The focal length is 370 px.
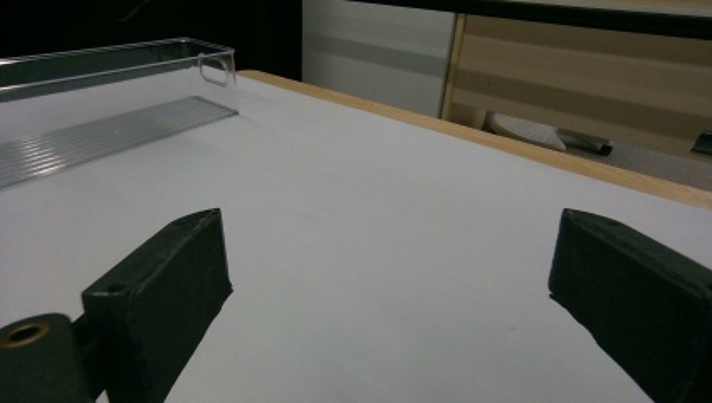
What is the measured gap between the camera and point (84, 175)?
0.312 meters

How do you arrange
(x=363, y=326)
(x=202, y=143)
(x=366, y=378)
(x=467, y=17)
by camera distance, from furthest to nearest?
(x=467, y=17) > (x=202, y=143) > (x=363, y=326) > (x=366, y=378)

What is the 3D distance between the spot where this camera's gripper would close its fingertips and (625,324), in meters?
0.063

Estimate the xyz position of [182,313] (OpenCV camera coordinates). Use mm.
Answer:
(-34, 22, 72)

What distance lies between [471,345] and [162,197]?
246 mm

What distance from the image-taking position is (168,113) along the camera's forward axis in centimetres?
37.5

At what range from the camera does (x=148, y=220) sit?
260 millimetres

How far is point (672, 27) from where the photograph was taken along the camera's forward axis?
769 millimetres

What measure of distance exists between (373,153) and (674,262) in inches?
12.03

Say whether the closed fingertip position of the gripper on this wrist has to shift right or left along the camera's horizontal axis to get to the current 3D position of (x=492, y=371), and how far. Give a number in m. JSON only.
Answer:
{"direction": "right", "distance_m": 0.056}

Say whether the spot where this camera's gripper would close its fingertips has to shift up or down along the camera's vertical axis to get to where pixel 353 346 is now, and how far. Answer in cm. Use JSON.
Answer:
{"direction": "down", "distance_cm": 6.6}

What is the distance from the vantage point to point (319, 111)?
1.504 feet

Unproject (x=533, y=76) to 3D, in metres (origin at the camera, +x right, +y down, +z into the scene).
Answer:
(0.617, -0.433, 1.259)

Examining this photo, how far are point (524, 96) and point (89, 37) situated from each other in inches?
55.32

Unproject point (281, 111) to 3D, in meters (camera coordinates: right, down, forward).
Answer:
(-0.093, -0.112, 0.458)

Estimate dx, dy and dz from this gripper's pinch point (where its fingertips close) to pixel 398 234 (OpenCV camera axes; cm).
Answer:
(2.2, 1.7, 14.6)

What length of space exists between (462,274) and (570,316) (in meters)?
0.061

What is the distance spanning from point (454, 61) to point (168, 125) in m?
1.249

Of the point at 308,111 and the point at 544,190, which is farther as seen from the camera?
the point at 308,111

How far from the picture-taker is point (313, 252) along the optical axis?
9.38 inches

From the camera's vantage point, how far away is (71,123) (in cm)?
31.0

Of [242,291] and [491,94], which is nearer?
[242,291]

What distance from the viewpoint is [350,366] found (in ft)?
0.564

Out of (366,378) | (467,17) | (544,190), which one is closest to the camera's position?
(366,378)

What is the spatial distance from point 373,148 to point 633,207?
0.761 feet

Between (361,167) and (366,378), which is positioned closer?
(366,378)

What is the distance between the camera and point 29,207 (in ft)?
0.888
